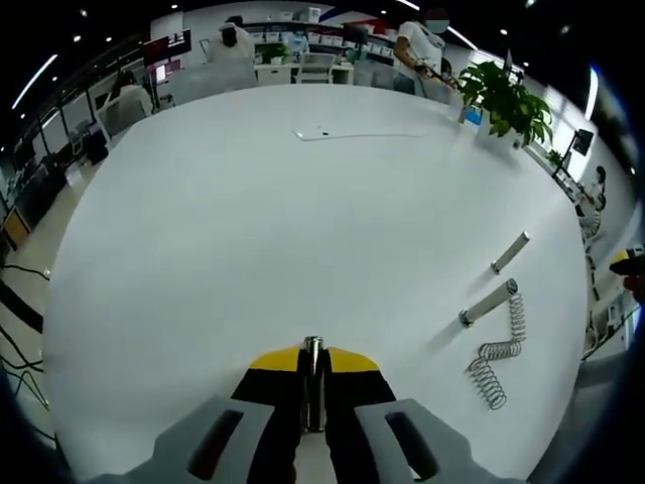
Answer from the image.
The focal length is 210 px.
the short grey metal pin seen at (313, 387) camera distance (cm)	10.3
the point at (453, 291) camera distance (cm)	15.9
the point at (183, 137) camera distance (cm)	32.1
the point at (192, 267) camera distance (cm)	15.5
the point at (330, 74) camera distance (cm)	208.0
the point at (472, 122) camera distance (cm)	79.8
